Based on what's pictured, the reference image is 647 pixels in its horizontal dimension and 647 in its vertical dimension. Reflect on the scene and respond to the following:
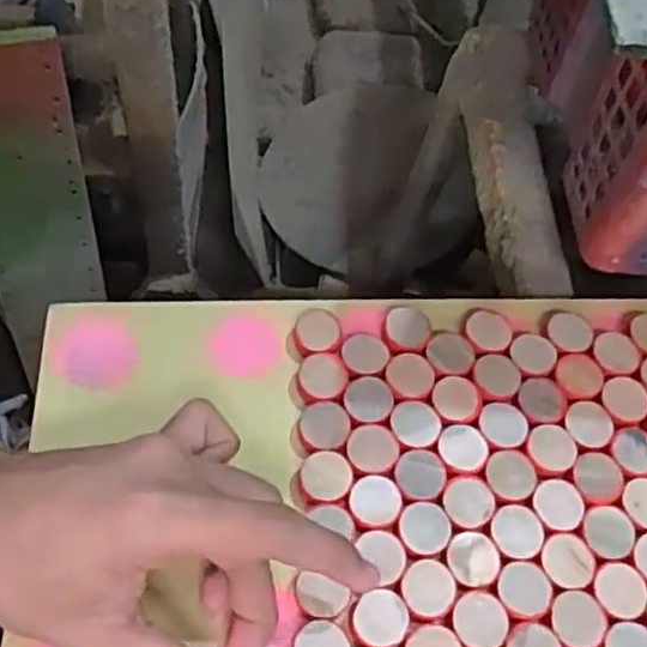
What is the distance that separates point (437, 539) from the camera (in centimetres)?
30.8

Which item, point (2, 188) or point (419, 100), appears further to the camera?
point (419, 100)

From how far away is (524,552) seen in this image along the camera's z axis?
308 millimetres

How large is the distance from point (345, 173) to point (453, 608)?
2.999ft

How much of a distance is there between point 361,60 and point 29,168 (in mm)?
736

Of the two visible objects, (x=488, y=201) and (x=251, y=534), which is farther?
(x=488, y=201)

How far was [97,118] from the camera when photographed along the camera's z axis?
0.73m

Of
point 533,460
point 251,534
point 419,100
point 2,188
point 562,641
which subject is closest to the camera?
point 251,534

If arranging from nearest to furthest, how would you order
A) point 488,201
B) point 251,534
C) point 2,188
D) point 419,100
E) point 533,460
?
point 251,534 → point 533,460 → point 488,201 → point 2,188 → point 419,100

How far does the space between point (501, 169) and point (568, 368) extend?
0.509 ft

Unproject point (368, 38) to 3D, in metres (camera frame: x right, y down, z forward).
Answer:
(0.074, -0.467, 1.249)

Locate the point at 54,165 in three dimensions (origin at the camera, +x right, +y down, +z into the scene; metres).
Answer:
(-0.210, -0.123, 0.591)

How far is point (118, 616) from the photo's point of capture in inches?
9.93

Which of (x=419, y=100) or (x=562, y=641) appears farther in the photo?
(x=419, y=100)

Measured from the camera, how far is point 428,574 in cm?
30.1

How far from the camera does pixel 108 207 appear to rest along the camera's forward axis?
2.659ft

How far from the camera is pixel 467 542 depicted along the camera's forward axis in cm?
30.9

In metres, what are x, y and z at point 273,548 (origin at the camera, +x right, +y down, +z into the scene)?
(-0.016, 0.072, 0.243)

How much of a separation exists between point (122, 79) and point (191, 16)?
0.34 m

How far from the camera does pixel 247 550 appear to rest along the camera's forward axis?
0.24 m

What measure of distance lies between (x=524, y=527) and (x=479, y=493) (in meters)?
0.02

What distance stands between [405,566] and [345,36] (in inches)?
44.15

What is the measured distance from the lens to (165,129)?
0.64 metres
